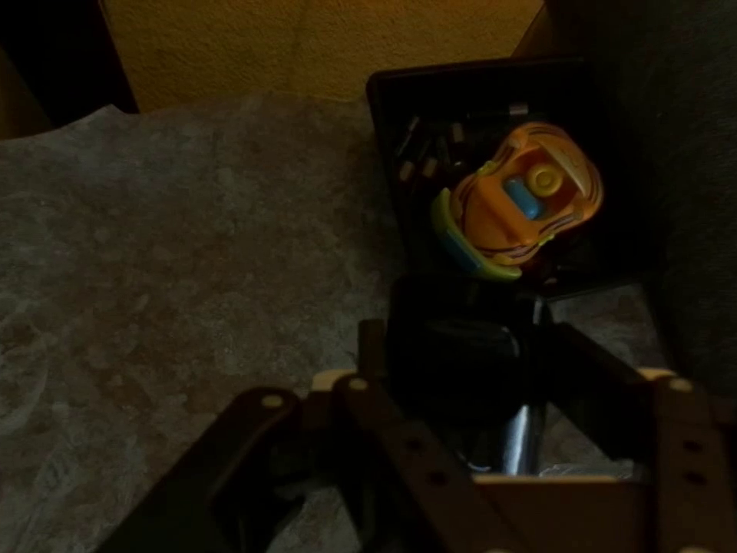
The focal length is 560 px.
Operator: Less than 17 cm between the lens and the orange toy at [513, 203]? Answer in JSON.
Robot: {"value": false}
